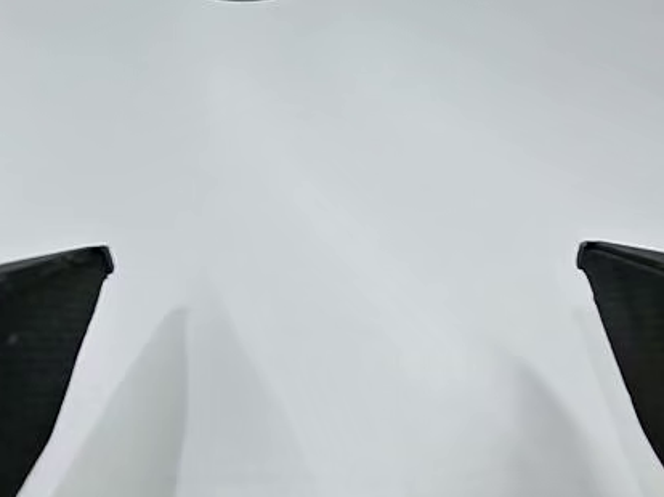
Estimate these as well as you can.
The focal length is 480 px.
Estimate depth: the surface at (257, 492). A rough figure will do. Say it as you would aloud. eleven centimetres
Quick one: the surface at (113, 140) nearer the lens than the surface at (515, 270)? nope
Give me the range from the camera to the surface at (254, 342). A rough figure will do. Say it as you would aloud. thirteen centimetres
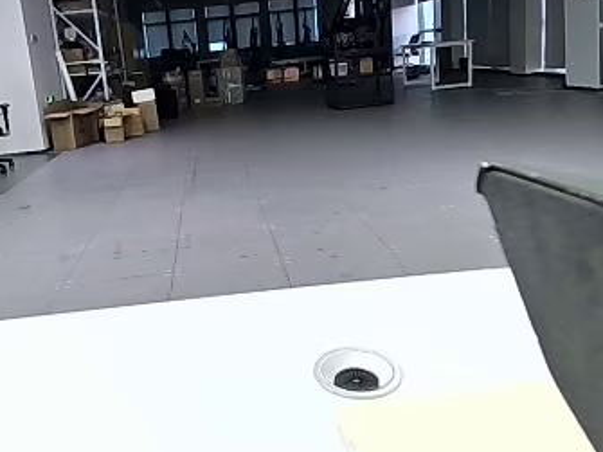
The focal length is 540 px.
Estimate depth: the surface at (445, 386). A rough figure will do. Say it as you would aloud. forty-one centimetres
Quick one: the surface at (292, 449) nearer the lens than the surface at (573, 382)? nope
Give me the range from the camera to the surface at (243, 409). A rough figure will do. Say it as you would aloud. forty centimetres
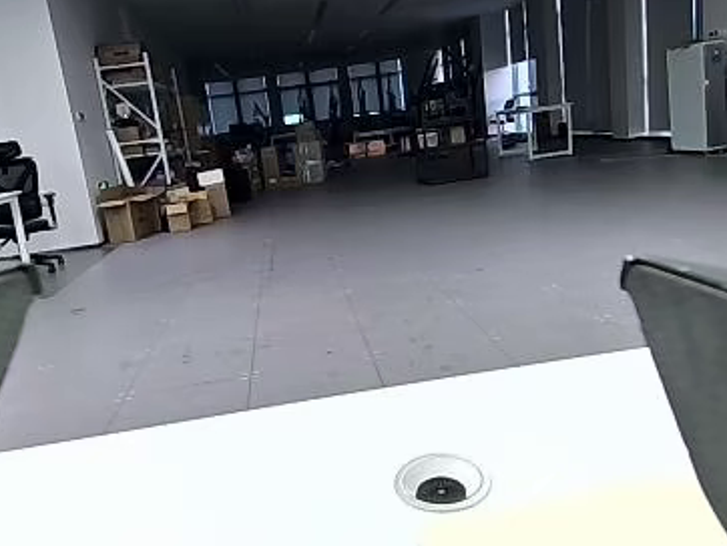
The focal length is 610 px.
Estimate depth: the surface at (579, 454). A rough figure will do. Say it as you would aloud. forty-two centimetres
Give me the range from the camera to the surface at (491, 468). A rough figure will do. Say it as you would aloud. forty-two centimetres
